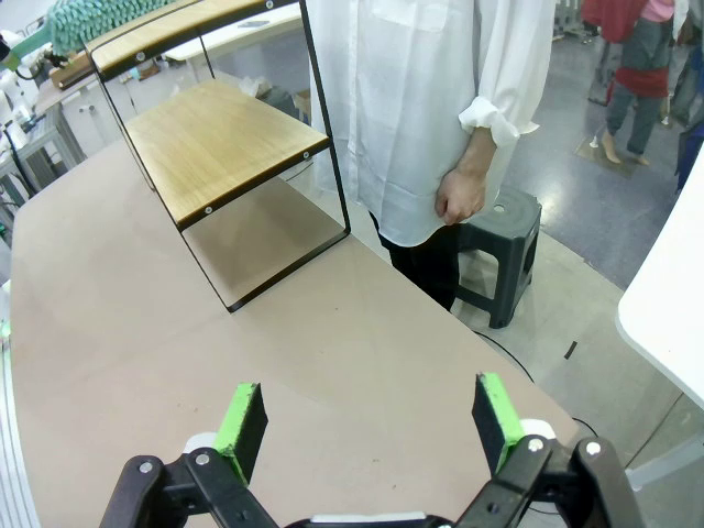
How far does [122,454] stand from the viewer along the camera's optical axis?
15.27 inches

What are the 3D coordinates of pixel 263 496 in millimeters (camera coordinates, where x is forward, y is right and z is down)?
(353, -91, 226)

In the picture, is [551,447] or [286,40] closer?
[551,447]

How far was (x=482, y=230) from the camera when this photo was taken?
114.1cm

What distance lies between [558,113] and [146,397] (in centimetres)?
267.3

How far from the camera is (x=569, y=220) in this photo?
1.617m

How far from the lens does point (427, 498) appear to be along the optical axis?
0.333 m

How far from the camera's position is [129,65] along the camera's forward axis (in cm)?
26.2

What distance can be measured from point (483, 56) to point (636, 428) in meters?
1.208

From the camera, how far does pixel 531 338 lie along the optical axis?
50.58 inches

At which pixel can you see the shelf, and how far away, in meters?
[219,142], 0.487 meters

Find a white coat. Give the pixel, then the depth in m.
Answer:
(429, 100), 0.546 m

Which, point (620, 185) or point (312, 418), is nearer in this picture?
point (312, 418)

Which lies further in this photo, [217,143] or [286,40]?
[286,40]

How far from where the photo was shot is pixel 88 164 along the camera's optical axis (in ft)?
2.915

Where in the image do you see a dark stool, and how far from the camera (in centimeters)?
[497, 237], 112.1 centimeters

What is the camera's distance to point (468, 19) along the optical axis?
452 millimetres

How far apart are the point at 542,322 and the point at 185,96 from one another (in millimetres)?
1309

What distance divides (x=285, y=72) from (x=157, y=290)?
10.999 feet

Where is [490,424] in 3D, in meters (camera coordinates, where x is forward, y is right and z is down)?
(0.110, 0.042, 0.046)
